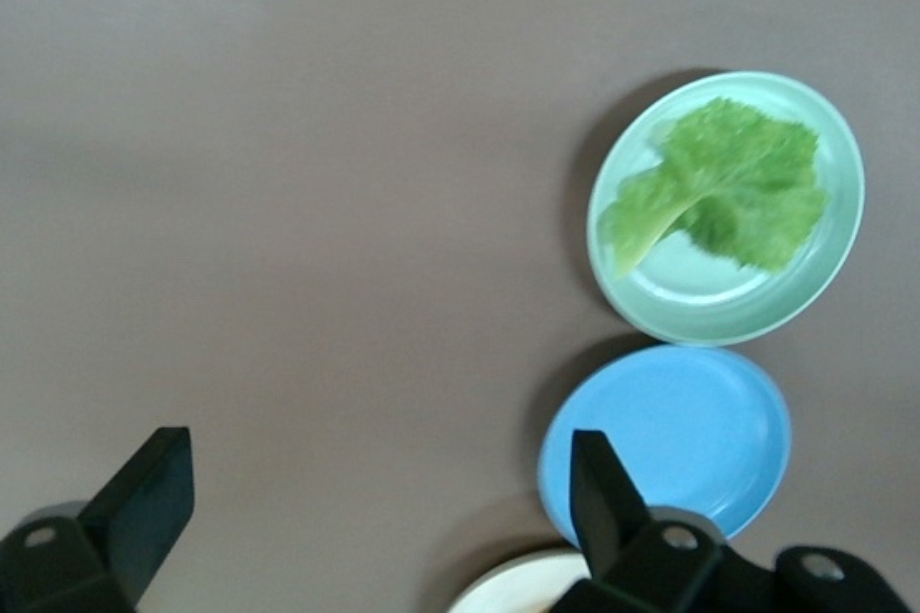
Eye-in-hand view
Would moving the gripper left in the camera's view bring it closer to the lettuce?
No

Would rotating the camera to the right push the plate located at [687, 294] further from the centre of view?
No

